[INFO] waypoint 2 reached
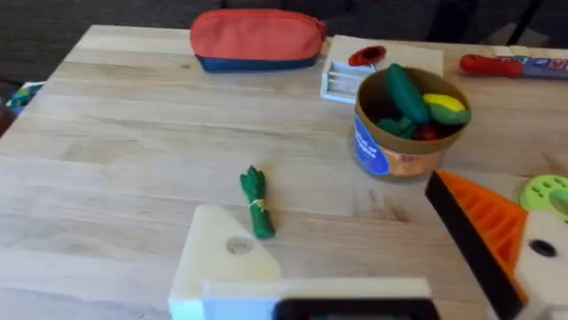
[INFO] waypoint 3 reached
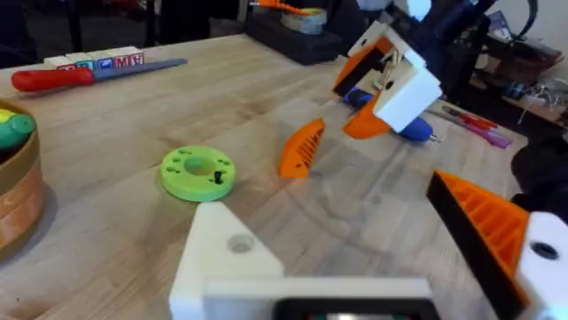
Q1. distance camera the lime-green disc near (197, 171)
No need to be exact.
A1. 408mm.

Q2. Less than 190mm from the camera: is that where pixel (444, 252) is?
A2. No.

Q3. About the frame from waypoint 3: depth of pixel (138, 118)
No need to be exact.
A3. 479mm.

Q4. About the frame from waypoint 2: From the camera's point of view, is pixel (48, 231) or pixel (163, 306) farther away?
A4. Pixel (48, 231).

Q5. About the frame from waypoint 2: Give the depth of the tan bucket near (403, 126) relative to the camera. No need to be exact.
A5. 411mm.

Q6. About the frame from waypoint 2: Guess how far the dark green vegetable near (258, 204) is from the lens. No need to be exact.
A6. 420mm.

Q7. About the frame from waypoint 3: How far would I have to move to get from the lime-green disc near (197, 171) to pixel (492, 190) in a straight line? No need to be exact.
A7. 498mm.

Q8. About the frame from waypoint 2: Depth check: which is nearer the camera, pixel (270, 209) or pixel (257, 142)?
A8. Pixel (270, 209).

